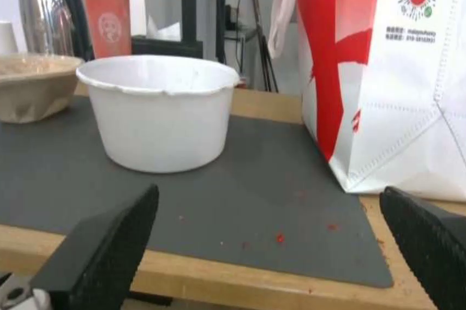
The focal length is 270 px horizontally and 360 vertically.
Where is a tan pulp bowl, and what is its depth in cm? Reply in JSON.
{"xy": [25, 84], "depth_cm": 42.3}
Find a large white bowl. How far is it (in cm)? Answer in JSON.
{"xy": [158, 112], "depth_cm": 32.2}
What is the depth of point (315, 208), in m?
0.334
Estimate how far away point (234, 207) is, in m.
0.320
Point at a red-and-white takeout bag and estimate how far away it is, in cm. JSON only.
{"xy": [410, 91], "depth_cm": 32.4}
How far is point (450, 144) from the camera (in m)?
0.344
